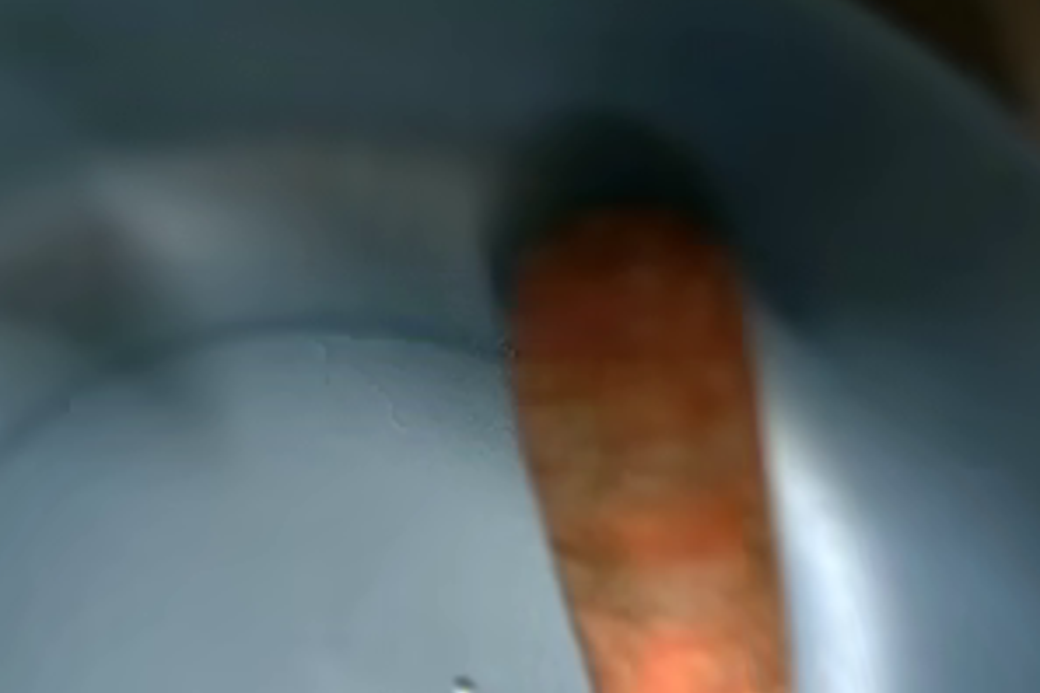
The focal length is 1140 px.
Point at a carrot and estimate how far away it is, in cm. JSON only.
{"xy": [632, 355], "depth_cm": 11.4}
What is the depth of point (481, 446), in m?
0.142
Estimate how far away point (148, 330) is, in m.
0.135
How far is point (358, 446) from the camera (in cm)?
14.1
